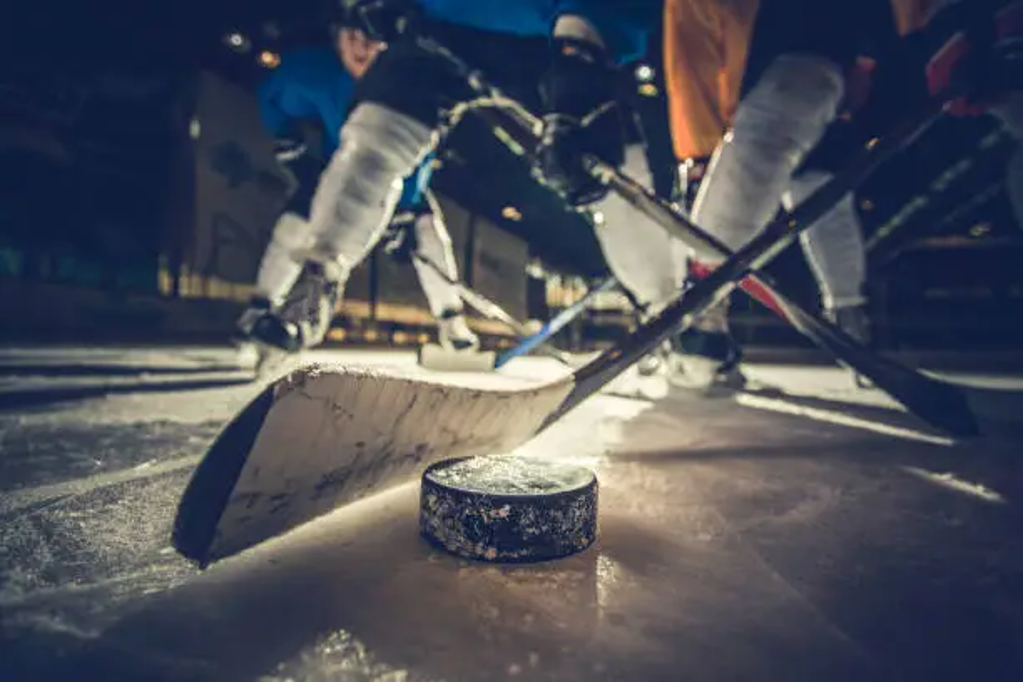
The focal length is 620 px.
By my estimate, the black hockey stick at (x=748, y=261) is 1.038 m from the camera.
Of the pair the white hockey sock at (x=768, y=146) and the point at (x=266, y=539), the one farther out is the white hockey sock at (x=768, y=146).
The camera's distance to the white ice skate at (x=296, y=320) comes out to 1.420 m.
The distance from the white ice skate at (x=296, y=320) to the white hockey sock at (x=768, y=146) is 1.056 m.
